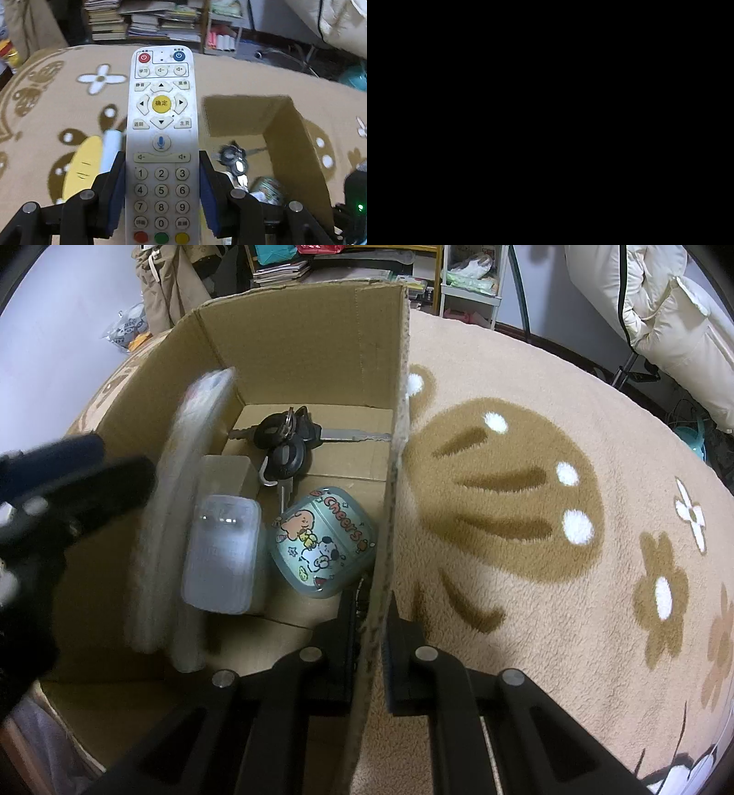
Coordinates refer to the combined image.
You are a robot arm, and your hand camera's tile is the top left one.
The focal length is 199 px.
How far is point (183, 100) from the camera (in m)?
0.11
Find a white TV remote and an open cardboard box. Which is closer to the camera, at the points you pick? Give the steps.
White TV remote: pixel (161, 120), depth ≈ 11.0 cm
Open cardboard box: pixel (290, 140), depth ≈ 25.1 cm
Compare the depths: 11.0 < 25.1
Closer to the camera: white TV remote
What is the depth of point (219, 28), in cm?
116.2
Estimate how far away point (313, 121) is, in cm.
35.3
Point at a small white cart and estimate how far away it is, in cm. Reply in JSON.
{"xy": [229, 1], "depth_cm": 92.6}
